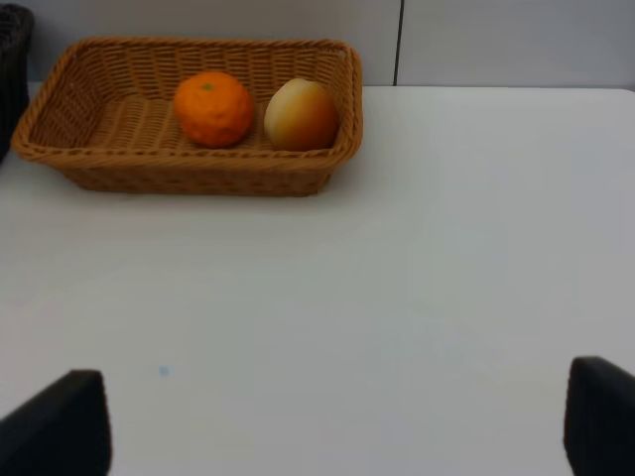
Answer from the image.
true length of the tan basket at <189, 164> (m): 0.301
